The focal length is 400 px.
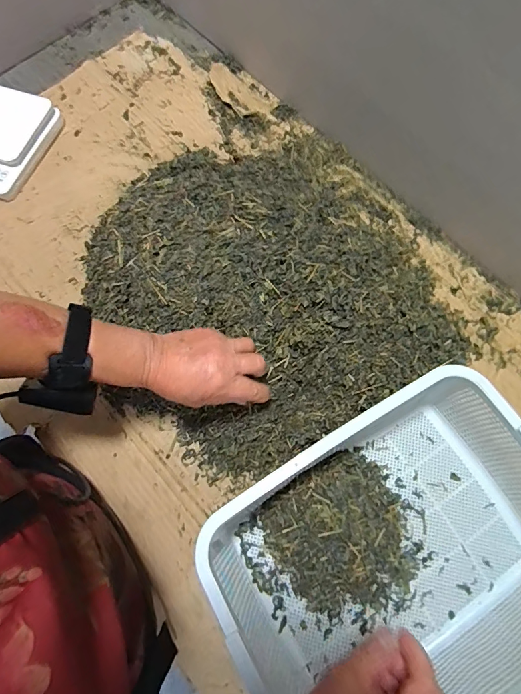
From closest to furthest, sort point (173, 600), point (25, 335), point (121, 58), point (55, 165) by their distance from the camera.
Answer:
point (25, 335)
point (173, 600)
point (55, 165)
point (121, 58)

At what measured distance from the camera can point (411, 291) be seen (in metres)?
0.552

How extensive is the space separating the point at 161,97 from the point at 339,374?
0.550 metres

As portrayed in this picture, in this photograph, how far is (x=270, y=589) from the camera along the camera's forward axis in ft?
1.551

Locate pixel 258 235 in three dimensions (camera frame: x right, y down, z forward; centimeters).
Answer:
(-0.3, -13.6, 48.0)

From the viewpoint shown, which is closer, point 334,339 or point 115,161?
point 334,339

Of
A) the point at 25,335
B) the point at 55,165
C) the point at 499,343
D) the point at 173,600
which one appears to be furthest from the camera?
the point at 55,165

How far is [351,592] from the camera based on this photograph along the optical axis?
1.515 ft

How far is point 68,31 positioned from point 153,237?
0.512 meters

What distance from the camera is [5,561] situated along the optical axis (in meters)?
0.222

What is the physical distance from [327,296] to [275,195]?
0.174m

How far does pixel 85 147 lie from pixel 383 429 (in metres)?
0.617

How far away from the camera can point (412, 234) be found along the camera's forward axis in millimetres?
594

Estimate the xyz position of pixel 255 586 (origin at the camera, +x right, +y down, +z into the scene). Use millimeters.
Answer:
(-7, 268, 474)

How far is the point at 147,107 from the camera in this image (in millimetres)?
646

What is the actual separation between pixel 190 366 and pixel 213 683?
34.6 centimetres

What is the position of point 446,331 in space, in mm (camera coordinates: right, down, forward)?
(247, -22, 545)

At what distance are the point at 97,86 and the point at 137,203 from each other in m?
0.305

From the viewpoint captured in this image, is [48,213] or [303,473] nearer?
[303,473]

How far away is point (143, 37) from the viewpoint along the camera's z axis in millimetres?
689

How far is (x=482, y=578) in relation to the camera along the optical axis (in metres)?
0.478

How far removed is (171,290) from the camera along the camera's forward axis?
1.540ft
